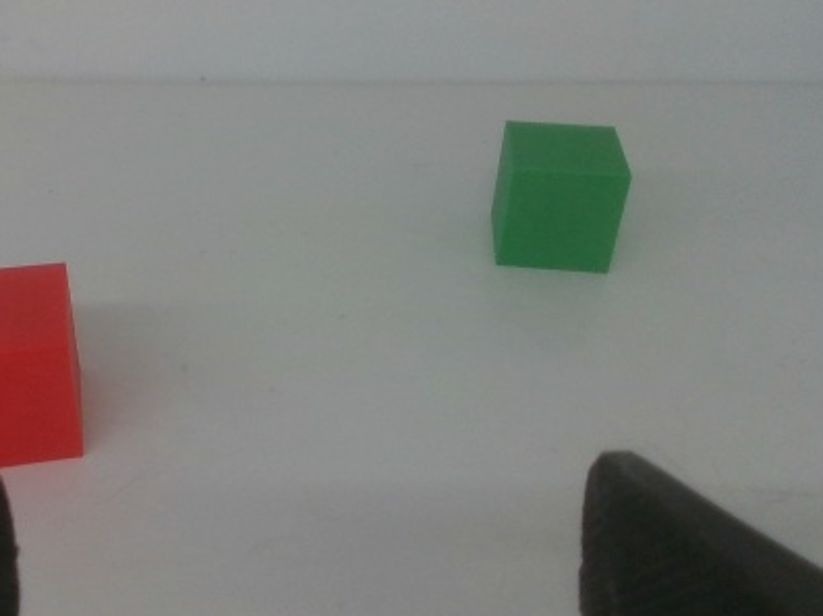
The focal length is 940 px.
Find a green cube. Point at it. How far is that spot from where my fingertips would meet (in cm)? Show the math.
Where the fingertips would meet: pixel (308, 537), depth ≈ 11.9 cm
Green cube: pixel (560, 189), depth ≈ 41.6 cm
Ahead = object depth − fingertip depth = 41.6 − 11.9 = 29.7 cm
Right of the fingertips ≈ 12.1 cm
Down from the fingertips ≈ -7.7 cm
Total distance = √(ahead² + right² + down²) = √(29.7² + 12.1² + (-7.7)²) = 33.0 cm
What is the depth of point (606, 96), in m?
0.608
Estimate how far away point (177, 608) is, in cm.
28.3
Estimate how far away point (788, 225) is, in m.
0.477
